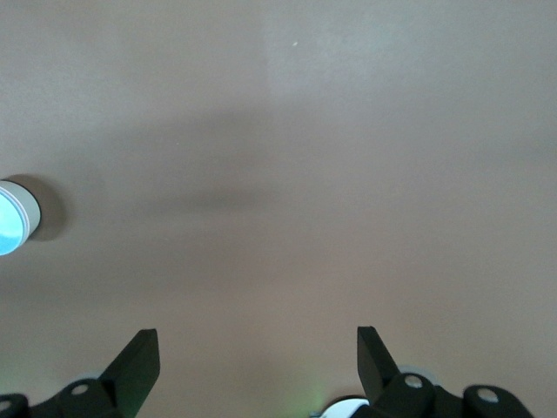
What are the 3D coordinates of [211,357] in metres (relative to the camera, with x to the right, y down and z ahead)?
(-0.145, 0.306, 0.696)

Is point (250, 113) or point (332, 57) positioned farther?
point (250, 113)

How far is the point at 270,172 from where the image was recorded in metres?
0.550

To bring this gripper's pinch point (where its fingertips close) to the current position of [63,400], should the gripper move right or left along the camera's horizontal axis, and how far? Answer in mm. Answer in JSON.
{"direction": "left", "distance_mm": 53}

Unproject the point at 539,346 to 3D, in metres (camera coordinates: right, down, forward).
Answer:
(0.512, 0.269, 0.661)

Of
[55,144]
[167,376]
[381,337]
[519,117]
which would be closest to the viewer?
[519,117]

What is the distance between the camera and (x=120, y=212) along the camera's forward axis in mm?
584

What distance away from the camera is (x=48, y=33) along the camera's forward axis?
48.4 cm

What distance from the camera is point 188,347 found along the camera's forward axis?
687 mm

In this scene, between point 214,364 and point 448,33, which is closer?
point 448,33

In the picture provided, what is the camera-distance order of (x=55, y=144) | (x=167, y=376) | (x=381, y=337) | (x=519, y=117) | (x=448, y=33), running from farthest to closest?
(x=167, y=376) > (x=381, y=337) > (x=55, y=144) > (x=519, y=117) > (x=448, y=33)

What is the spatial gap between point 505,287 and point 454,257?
0.402 ft

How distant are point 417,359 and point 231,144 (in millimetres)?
561

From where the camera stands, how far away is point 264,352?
0.687 meters

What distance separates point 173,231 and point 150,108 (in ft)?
0.685

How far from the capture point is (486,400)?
0.302 ft

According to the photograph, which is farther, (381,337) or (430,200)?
(381,337)

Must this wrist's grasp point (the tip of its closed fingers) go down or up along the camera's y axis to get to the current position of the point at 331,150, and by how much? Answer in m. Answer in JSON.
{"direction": "up", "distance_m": 0.155}

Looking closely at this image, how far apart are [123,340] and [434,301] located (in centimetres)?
62.4

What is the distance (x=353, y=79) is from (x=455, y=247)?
13.36 inches

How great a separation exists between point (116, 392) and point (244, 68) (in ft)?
1.531

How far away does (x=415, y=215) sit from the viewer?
568mm

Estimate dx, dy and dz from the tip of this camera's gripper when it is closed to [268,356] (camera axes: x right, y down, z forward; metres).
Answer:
(-0.014, 0.241, 0.527)

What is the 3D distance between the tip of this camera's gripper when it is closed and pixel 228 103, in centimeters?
41.9

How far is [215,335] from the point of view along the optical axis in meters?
0.675

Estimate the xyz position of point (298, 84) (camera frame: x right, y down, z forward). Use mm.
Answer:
(26, -186, 499)

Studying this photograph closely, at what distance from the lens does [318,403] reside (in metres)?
0.735
